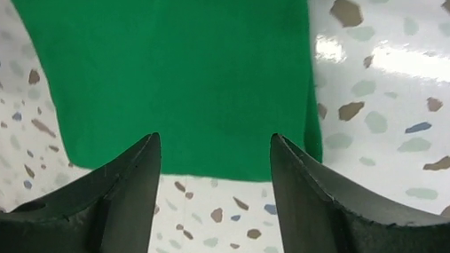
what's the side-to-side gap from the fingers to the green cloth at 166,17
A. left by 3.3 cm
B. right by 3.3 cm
A.
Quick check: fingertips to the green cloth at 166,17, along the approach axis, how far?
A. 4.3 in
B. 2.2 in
A.
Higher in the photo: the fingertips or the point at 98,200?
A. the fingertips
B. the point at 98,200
A.
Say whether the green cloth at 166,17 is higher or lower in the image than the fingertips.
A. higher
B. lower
A.
